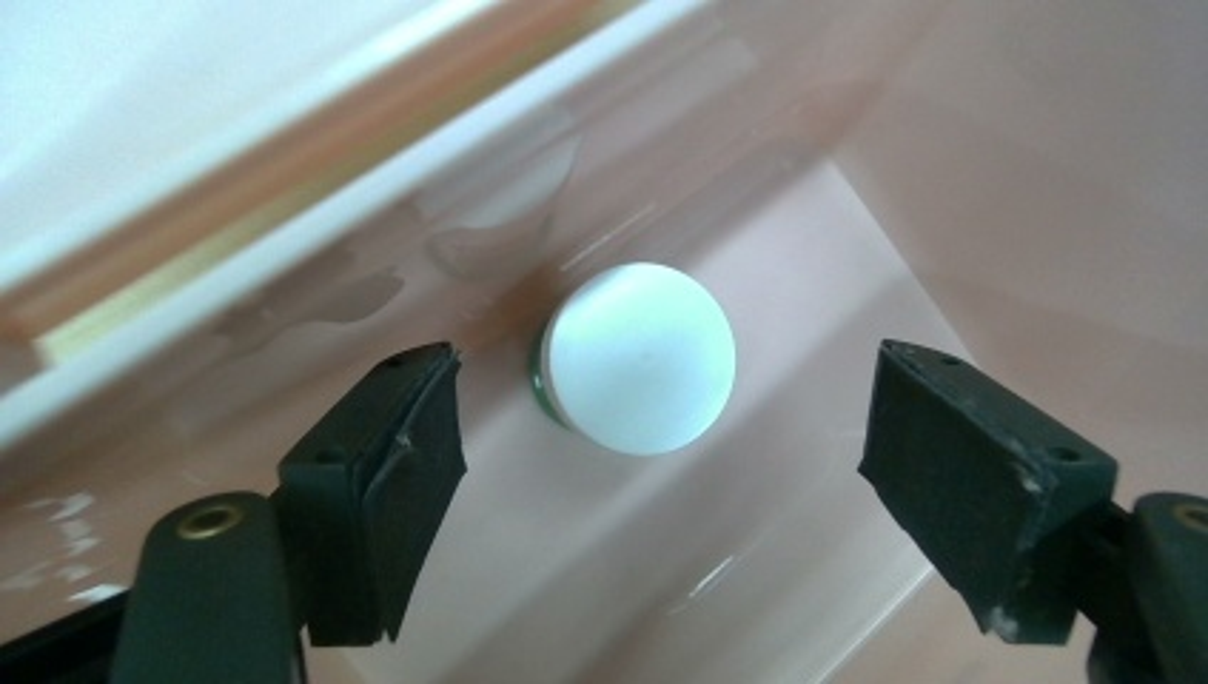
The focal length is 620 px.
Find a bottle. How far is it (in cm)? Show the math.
Pixel: (642, 354)
Edge pixels: (553, 314), (726, 401)
Span in the image = sqrt((726 - 553)^2 + (401 - 314)^2) = 194 px
True span ≈ 4.0 cm
Distance = focal length * true span / span in the image = 620 * 4.0 / 194 = 12.8 cm
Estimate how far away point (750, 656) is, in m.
0.183
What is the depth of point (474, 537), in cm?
16.8
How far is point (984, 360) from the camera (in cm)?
20.2
